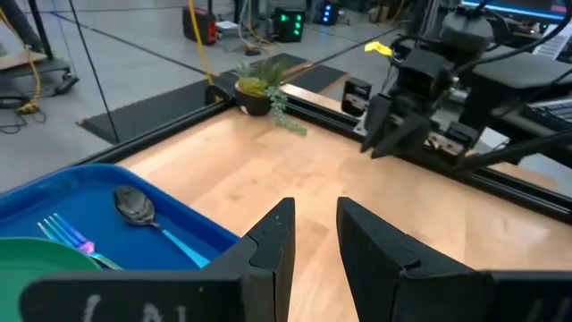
Is the fork rightward of where the gripper currently is? Write 1 for yes and 0 for no.
0
What's the hand-relative offset to the plate at pixel [32, 256], in inches? Positive means right and up and forward.
[-11, -5, +6]
How far would my fingertips travel in a straight line to get to the spoon, in inches?
14
